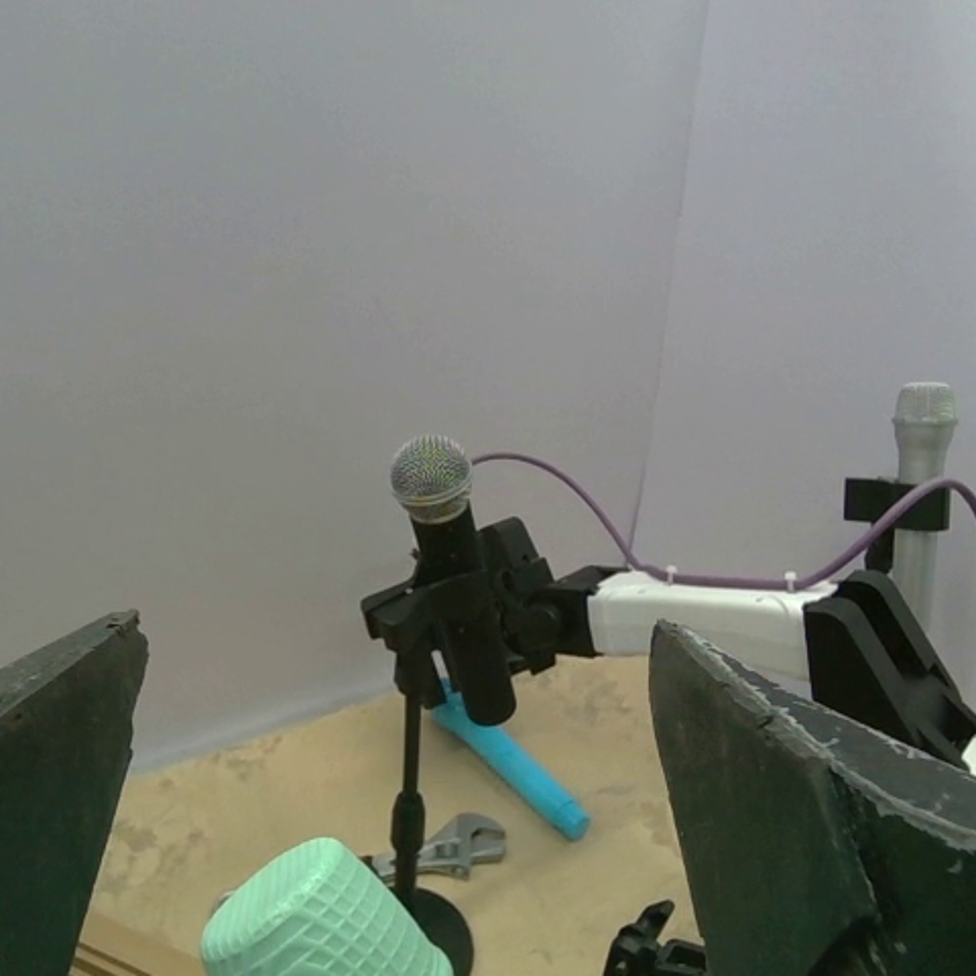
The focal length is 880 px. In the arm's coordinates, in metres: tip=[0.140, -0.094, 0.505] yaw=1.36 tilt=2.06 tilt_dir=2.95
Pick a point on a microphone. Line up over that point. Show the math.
Microphone: at (428, 468)
Going straight down, the gripper lands at: (389, 945)
Gap right in the picture ≈ 0.005 m
Gap up in the picture ≈ 0.370 m
Picture right, in the arm's axes = (cos(yaw), sin(yaw)) = (cos(1.36), sin(1.36)) = (0.209, 0.978)
Picture up, in the arm's axes = (-sin(yaw), cos(yaw)) = (-0.978, 0.209)
Move = gap right * picture right + gap up * picture up = 0.005 * (0.209, 0.978) + 0.370 * (-0.978, 0.209) = (-0.361, 0.082) m
Goal = tip + move = (0.140, -0.094) + (-0.361, 0.082) = (-0.221, -0.012) m
Length of the move = sqrt((-0.361)^2 + 0.082^2) = 0.370 m
Lined up already (within 0.02 m)? 0.370 >= 0.02, so no
